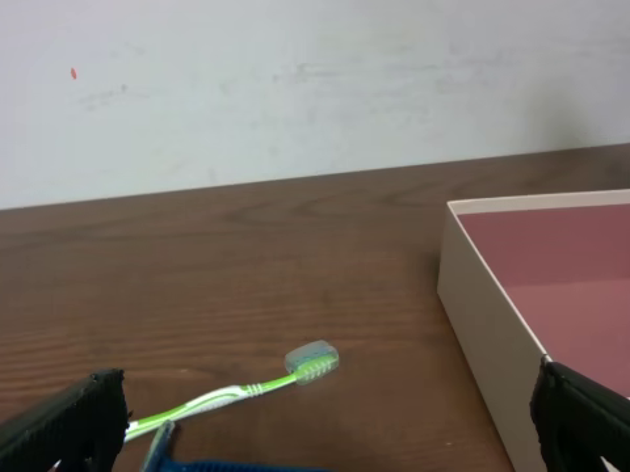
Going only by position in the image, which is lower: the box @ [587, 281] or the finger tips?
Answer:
The finger tips
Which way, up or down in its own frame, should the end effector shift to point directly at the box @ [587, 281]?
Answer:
Down
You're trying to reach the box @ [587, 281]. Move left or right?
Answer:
Right
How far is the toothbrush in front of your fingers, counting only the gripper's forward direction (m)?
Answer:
0.171 m
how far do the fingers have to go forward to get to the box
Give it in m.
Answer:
0.263 m
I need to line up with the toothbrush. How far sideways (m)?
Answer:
Left 0.006 m
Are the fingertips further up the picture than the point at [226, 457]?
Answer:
Yes
